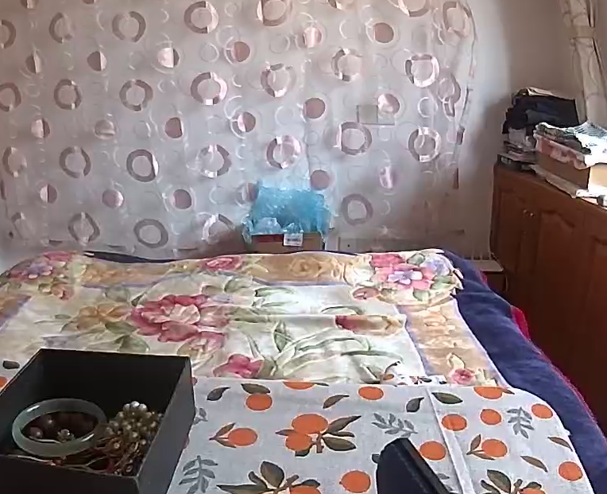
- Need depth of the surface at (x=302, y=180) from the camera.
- 2.20 meters
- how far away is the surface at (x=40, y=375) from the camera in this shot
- 0.34 meters
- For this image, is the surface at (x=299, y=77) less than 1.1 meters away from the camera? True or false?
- false
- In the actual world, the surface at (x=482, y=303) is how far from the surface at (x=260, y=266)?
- 0.66 meters
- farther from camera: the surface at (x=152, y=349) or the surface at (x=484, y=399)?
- the surface at (x=152, y=349)
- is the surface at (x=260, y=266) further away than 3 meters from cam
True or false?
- false
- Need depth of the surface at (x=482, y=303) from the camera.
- 1.27 meters
